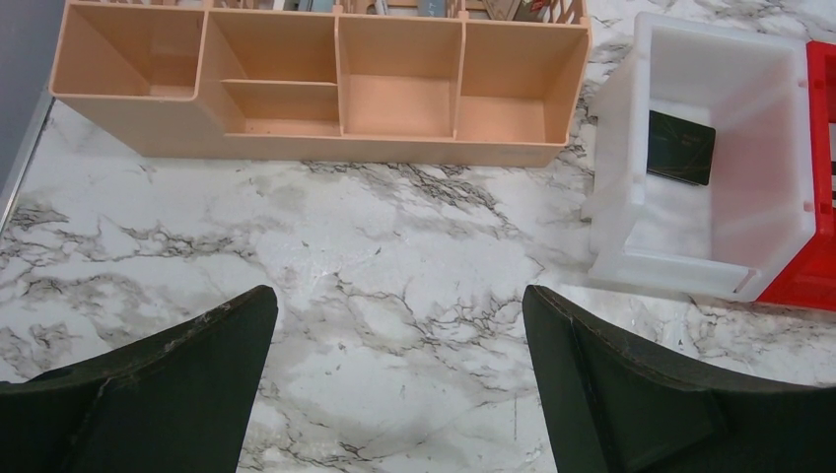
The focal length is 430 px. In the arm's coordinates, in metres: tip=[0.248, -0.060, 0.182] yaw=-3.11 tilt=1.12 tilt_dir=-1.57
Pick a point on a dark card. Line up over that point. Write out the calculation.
Dark card: at (680, 140)
Where the gripper would land: (397, 323)
Error right in the picture ≈ 0.234 m
Error up in the picture ≈ 0.148 m
Picture right, in the arm's axes = (cos(yaw), sin(yaw)) = (cos(-3.11), sin(-3.11)) = (-1.000, -0.032)
Picture up, in the arm's axes = (-sin(yaw), cos(yaw)) = (0.032, -1.000)
Move = error right × picture right + error up × picture up = 0.234 × (-1.000, -0.032) + 0.148 × (0.032, -1.000) = (-0.229, -0.155) m
New position = tip + move = (0.248, -0.060) + (-0.229, -0.155) = (0.019, -0.215) m
Distance to move = √((-0.229)² + (-0.155)²) = 0.277 m
Lined up to begin with (within 0.02 m)? 0.277 ≥ 0.02, so no
